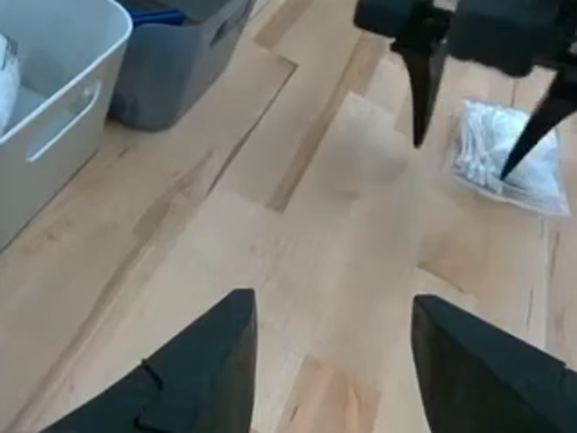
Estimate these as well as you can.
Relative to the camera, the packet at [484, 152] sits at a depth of 0.450 m.
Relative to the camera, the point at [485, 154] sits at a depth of 0.449 m.
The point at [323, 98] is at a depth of 0.443 m.
